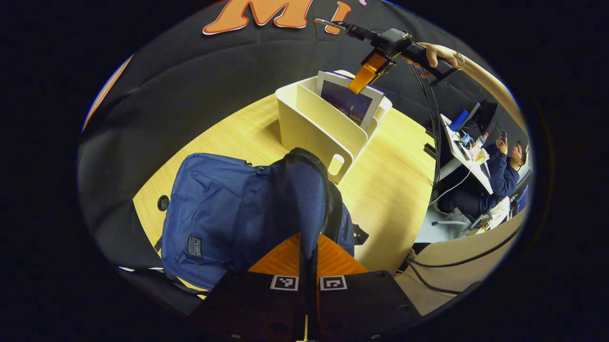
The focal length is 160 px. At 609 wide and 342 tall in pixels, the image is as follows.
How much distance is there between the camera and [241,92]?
438mm

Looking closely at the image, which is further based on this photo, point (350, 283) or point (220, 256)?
point (220, 256)

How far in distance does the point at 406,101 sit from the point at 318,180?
1.28 meters

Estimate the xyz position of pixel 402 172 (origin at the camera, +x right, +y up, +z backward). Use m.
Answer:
(0.330, 0.007, -0.435)

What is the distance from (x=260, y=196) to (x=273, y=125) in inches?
12.11

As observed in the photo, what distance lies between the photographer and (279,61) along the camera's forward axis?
1.399ft

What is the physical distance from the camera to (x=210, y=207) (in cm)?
25.8

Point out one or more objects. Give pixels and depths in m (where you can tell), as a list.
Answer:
- cream bookshelf (309, 130): 0.312 m
- wooden table (395, 190): 0.402 m
- blue schoolbag (223, 213): 0.265 m
- dark-covered book (349, 102): 0.321 m
- person (504, 168)

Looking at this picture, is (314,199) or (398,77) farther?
(398,77)

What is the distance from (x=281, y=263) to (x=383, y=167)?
0.45m

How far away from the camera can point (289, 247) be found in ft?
0.36

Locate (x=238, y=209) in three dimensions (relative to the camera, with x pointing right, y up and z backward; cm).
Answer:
(-13.3, -8.1, -28.0)

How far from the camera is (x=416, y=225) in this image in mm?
350

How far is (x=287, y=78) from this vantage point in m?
0.54

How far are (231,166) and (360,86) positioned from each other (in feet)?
1.14

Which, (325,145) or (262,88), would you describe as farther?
(262,88)

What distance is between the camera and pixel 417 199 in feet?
1.28

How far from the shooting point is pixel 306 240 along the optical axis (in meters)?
0.11
